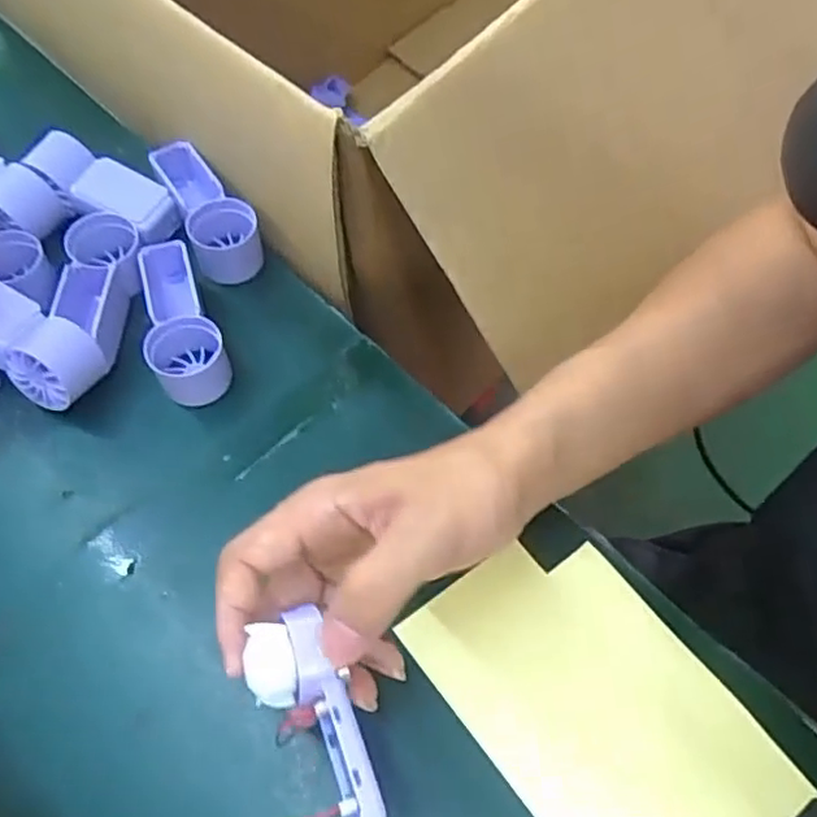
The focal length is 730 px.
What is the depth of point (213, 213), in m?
0.423
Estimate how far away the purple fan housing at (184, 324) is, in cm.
40.2
